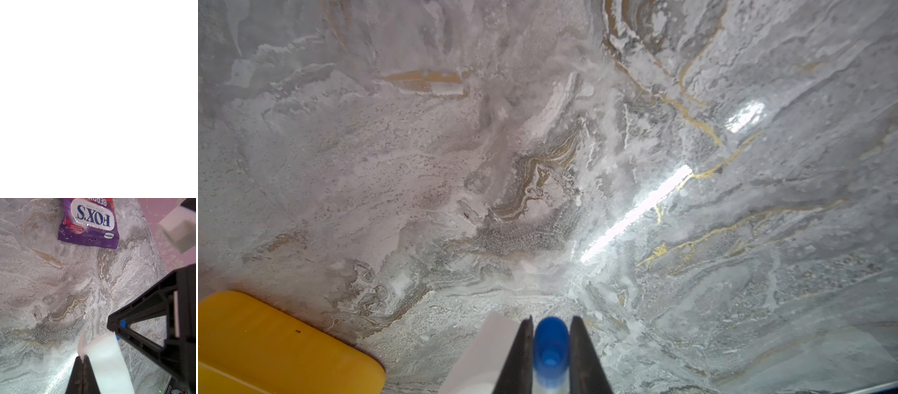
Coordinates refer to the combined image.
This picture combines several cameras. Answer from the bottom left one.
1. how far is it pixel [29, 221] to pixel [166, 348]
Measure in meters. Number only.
0.224
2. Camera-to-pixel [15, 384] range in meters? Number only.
0.141
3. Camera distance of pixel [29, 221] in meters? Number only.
0.169
